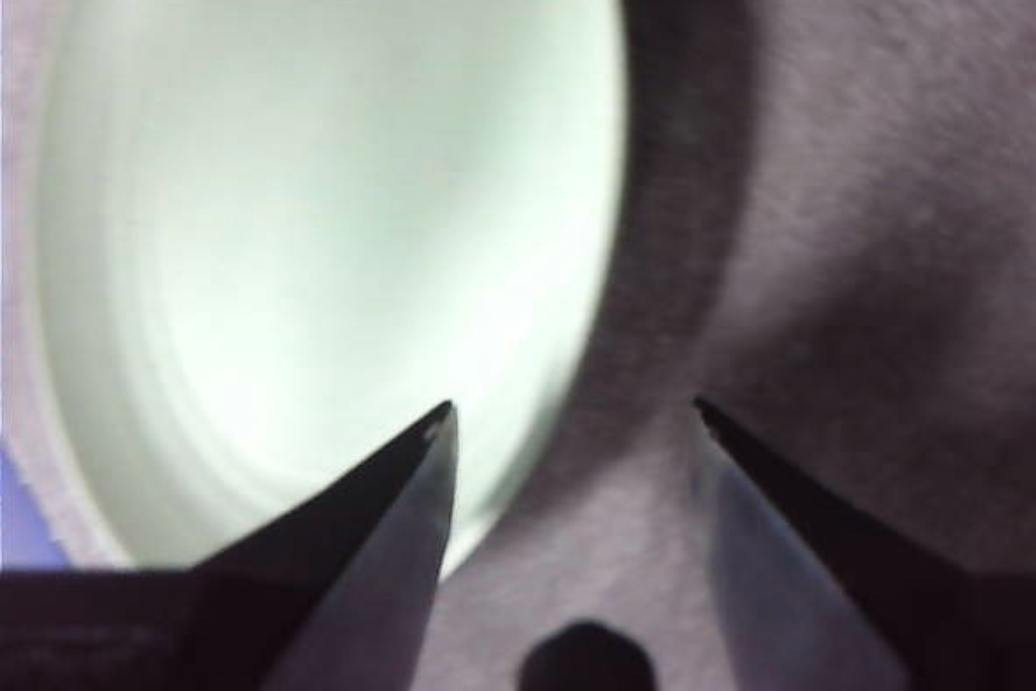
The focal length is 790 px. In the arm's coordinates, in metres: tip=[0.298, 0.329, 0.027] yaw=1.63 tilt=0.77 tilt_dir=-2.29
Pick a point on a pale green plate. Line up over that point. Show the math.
Pale green plate: pixel (314, 181)
Spot straight below the gripper: (629, 416)
Gap right in the picture: about -0.091 m
Gap up in the picture: about 0.056 m
Picture right, in the arm's axes = (cos(yaw), sin(yaw)) = (cos(1.63), sin(1.63)) = (-0.059, 0.998)
Picture up, in the arm's axes = (-sin(yaw), cos(yaw)) = (-0.998, -0.059)
Move = gap right * picture right + gap up * picture up = -0.091 * (-0.059, 0.998) + 0.056 * (-0.998, -0.059) = (-0.051, -0.094) m
Target = tip + move = (0.298, 0.329) + (-0.051, -0.094) = (0.247, 0.235) m
Length of the move = sqrt((-0.051)^2 + (-0.094)^2) = 0.107 m
Lined up before the move (within 0.02 m)? 0.107 >= 0.02, so no
